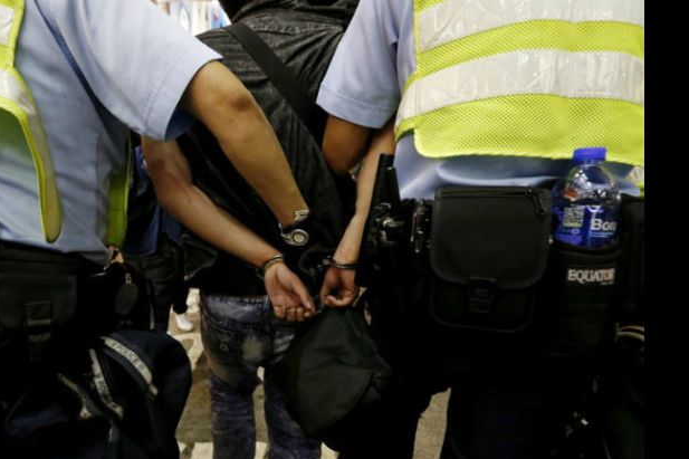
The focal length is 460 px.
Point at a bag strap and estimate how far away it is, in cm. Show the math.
Location: (279, 76)
Edges: (236, 22), (322, 141)
Size in the image = √((322 - 236)² + (141 - 22)²) = 147 px
True size ≈ 27.9 cm
Depth = focal length × true size / size in the image = 460 × 27.9 / 147 = 87.3 cm
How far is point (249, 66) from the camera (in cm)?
87.2
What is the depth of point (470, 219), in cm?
63.2
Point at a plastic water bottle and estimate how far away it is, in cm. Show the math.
Location: (586, 201)
Edges: (583, 246), (591, 147)
Size in the image = √((591 - 583)² + (246 - 147)²) = 99 px
True size ≈ 13.3 cm
Depth = focal length × true size / size in the image = 460 × 13.3 / 99 = 61.8 cm
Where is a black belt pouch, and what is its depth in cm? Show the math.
Location: (488, 256)
Edges: (475, 328), (500, 187)
Size in the image = √((500 - 475)² + (328 - 187)²) = 143 px
True size ≈ 19.9 cm
Depth = focal length × true size / size in the image = 460 × 19.9 / 143 = 64.0 cm
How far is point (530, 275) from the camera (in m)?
0.616
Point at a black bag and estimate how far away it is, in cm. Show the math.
Location: (335, 378)
Edges: (332, 308), (338, 450)
Size in the image = √((338 - 332)² + (450 - 308)²) = 142 px
True size ≈ 24.9 cm
Depth = focal length × true size / size in the image = 460 × 24.9 / 142 = 80.7 cm
